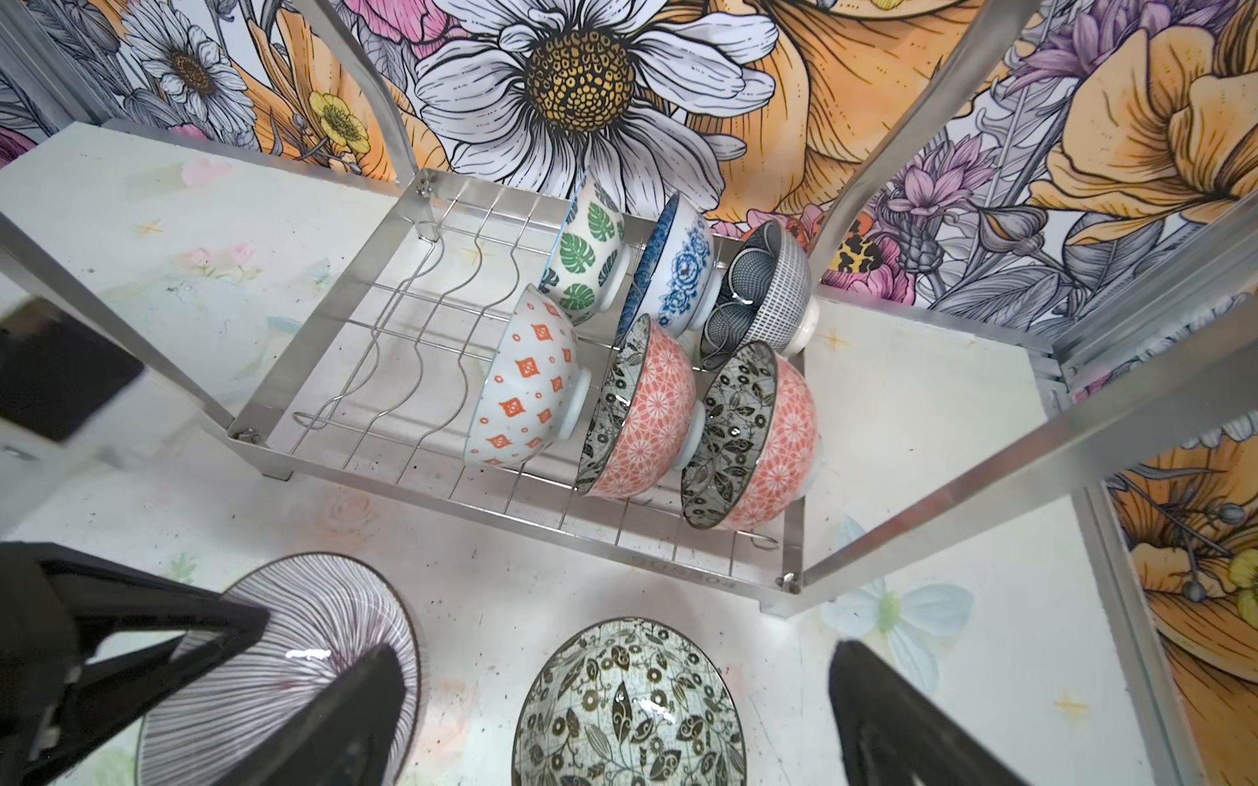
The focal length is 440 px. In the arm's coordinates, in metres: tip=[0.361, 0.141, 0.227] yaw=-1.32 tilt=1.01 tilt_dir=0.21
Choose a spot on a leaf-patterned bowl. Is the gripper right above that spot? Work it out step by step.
Leaf-patterned bowl: pixel (626, 716)
Going straight down, the gripper lands at: (592, 688)
Error right in the picture ≈ 0.020 m
Error up in the picture ≈ -0.013 m
Picture right, in the arm's axes = (cos(yaw), sin(yaw)) = (cos(-1.32), sin(-1.32)) = (0.248, -0.969)
Picture up, in the arm's axes = (-sin(yaw), cos(yaw)) = (0.969, 0.248)
Move = error right × picture right + error up × picture up = 0.020 × (0.248, -0.969) + (-0.013) × (0.969, 0.248) = (-0.008, -0.023) m
Goal = tip + move = (0.361, 0.141) + (-0.008, -0.023) = (0.353, 0.118) m
Length of the move = √((-0.008)² + (-0.023)²) = 0.024 m
Lined up (within 0.02 m)? 0.024 ≥ 0.02, so no
